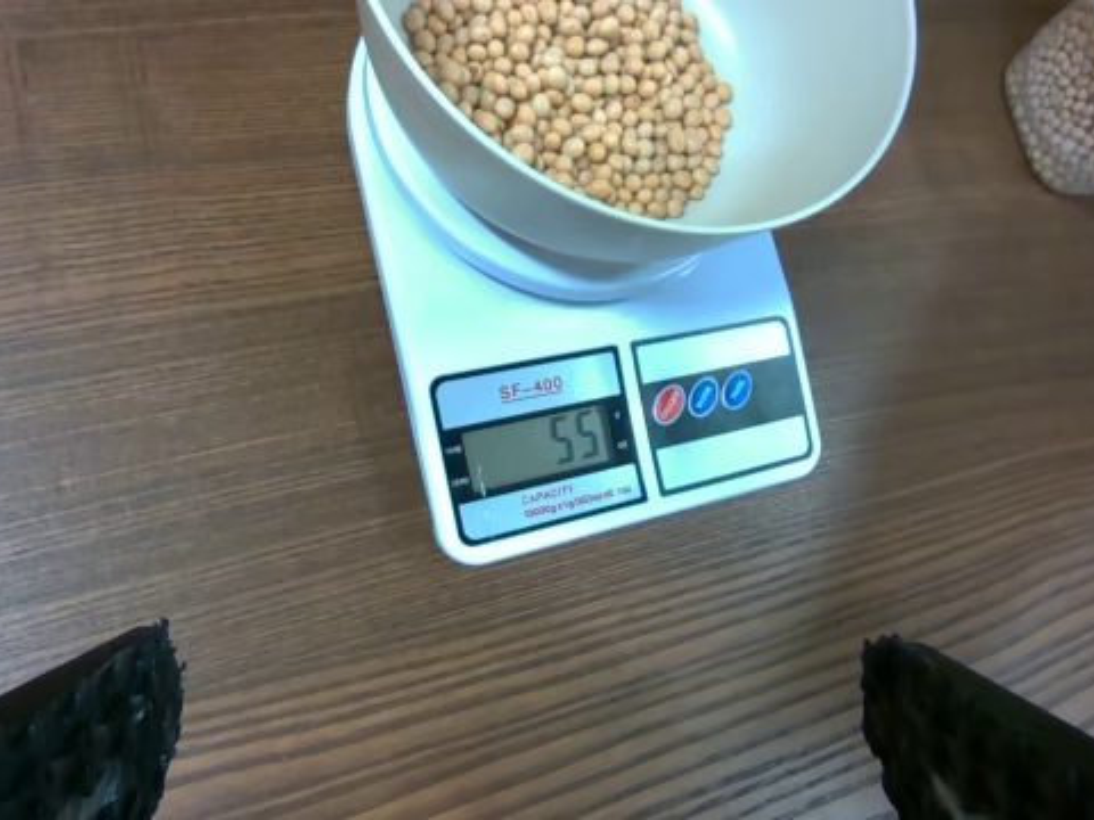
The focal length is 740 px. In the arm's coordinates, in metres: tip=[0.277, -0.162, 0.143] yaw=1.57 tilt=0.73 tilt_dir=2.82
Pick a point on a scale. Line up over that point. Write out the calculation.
Scale: at (611, 408)
Where the gripper would land: (405, 619)
Error right in the picture ≈ 0.065 m
Error up in the picture ≈ 0.071 m
Picture right, in the arm's axes = (cos(yaw), sin(yaw)) = (cos(1.57), sin(1.57)) = (0.001, 1.000)
Picture up, in the arm's axes = (-sin(yaw), cos(yaw)) = (-1.000, 0.001)
Move = error right · picture right + error up · picture up = 0.065 · (0.001, 1.000) + 0.071 · (-1.000, 0.001) = (-0.071, 0.065) m
Target = tip + move = (0.277, -0.162) + (-0.071, 0.065) = (0.206, -0.097) m
Length of the move = √((-0.071)² + 0.065²) = 0.096 m
Already lined up (within 0.02 m)? 0.096 ≥ 0.02, so no
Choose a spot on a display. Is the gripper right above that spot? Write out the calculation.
Display: at (525, 452)
Where the gripper would land: (405, 619)
Error right in the picture ≈ 0.035 m
Error up in the picture ≈ 0.054 m
Picture right, in the arm's axes = (cos(yaw), sin(yaw)) = (cos(1.57), sin(1.57)) = (0.001, 1.000)
Picture up, in the arm's axes = (-sin(yaw), cos(yaw)) = (-1.000, 0.001)
Move = error right · picture right + error up · picture up = 0.035 · (0.001, 1.000) + 0.054 · (-1.000, 0.001) = (-0.054, 0.035) m
Target = tip + move = (0.277, -0.162) + (-0.054, 0.035) = (0.223, -0.127) m
Length of the move = √((-0.054)² + 0.035²) = 0.064 m
Lined up (within 0.02 m)? 0.064 ≥ 0.02, so no
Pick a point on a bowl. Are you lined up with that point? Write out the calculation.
Bowl: at (814, 58)
Where the gripper would land: (405, 619)
Error right in the picture ≈ 0.118 m
Error up in the picture ≈ 0.183 m
Picture right, in the arm's axes = (cos(yaw), sin(yaw)) = (cos(1.57), sin(1.57)) = (0.001, 1.000)
Picture up, in the arm's axes = (-sin(yaw), cos(yaw)) = (-1.000, 0.001)
Move = error right · picture right + error up · picture up = 0.118 · (0.001, 1.000) + 0.183 · (-1.000, 0.001) = (-0.183, 0.118) m
Target = tip + move = (0.277, -0.162) + (-0.183, 0.118) = (0.094, -0.044) m
Length of the move = √((-0.183)² + 0.118²) = 0.218 m
Lined up (within 0.02 m)? 0.218 ≥ 0.02, so no
